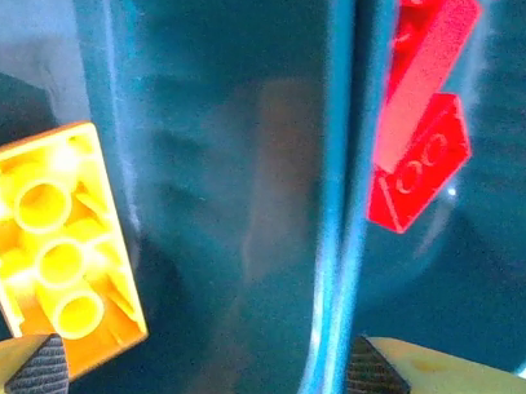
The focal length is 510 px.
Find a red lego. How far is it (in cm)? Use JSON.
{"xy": [437, 154], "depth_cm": 19.5}
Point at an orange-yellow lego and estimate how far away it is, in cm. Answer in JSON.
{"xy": [35, 195], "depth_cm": 11.4}
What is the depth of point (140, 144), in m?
0.14
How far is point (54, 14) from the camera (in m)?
0.12
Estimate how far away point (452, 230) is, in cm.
24.8
